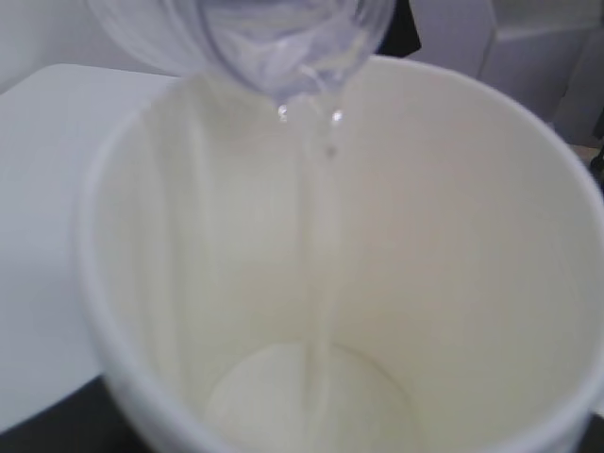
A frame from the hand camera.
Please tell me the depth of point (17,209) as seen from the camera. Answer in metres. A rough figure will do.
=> 0.40 metres.
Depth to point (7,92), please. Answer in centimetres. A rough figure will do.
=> 56 centimetres.
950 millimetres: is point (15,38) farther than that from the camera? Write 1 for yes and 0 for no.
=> 0
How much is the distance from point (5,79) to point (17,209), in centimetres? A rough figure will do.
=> 26 centimetres.
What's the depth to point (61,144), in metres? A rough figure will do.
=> 0.49 metres.
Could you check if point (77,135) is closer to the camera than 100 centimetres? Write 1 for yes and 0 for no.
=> 1
